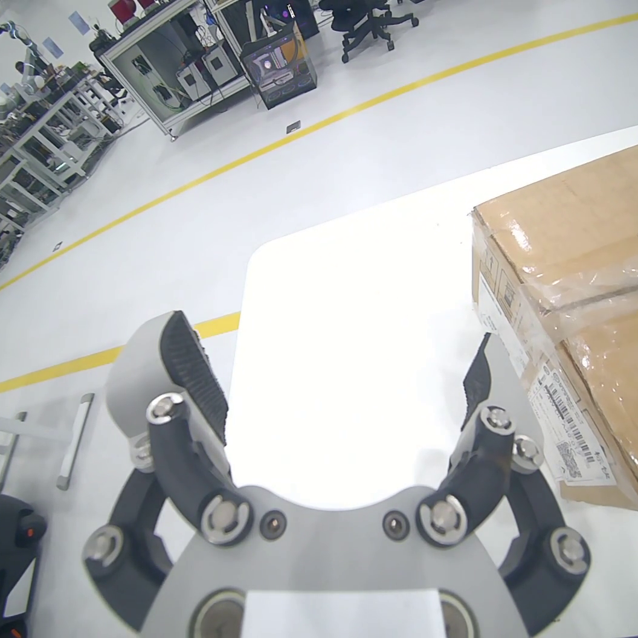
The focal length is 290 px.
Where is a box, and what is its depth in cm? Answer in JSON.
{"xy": [605, 269], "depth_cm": 18.9}
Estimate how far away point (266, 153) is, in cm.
204.6
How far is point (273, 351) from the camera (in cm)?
47.0
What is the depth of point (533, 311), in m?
0.196
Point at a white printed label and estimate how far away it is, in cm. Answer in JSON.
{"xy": [573, 446], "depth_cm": 20.9}
